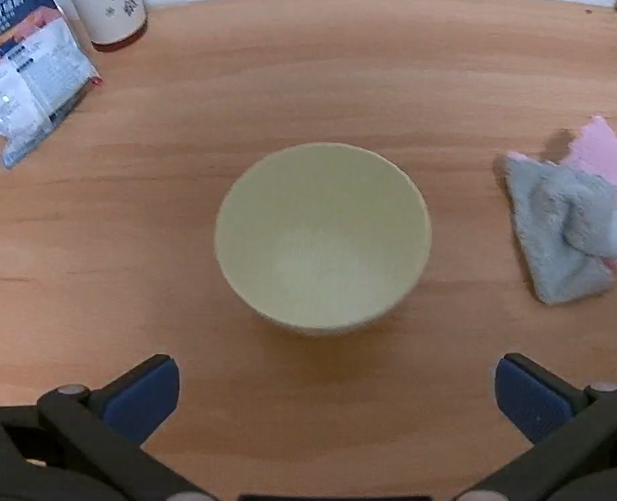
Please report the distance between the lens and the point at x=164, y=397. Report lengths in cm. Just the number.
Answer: 12.2
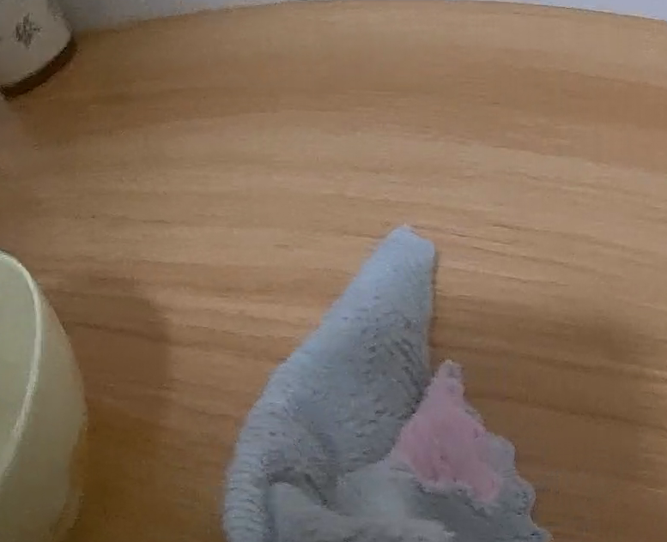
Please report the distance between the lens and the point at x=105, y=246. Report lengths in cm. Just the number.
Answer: 26.6
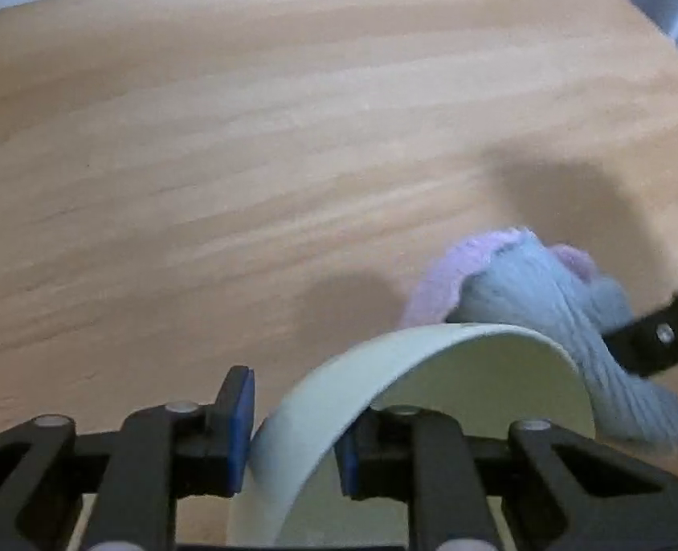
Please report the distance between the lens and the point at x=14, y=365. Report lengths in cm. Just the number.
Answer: 20.2
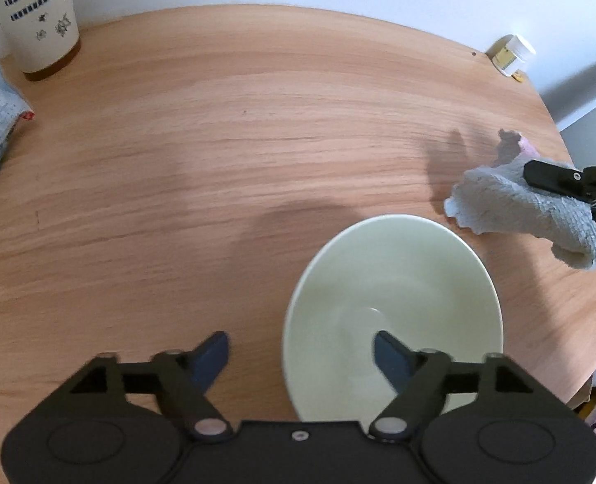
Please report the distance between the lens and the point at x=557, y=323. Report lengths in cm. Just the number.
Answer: 22.7
